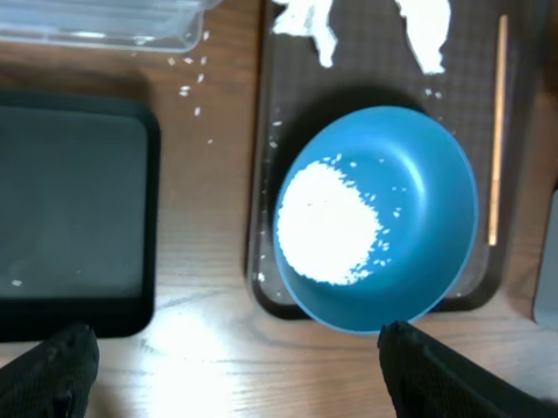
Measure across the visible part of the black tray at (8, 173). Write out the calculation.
Physical size ≈ 18.7 cm
Opposite edges: (10, 91), (10, 340)
Size in pixels = 340 - 91 = 249 px
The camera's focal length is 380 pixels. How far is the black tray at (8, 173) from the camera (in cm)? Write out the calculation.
Distance from the camera = focal length × physical size / size in pixels = 380 × 18.7 / 249 = 28.5 cm
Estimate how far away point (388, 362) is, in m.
0.093
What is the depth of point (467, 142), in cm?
39.2
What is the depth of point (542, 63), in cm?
40.2
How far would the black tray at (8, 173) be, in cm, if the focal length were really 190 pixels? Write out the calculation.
Distance from the camera = focal length × physical size / size in pixels = 190 × 18.7 / 249 = 14.3 cm
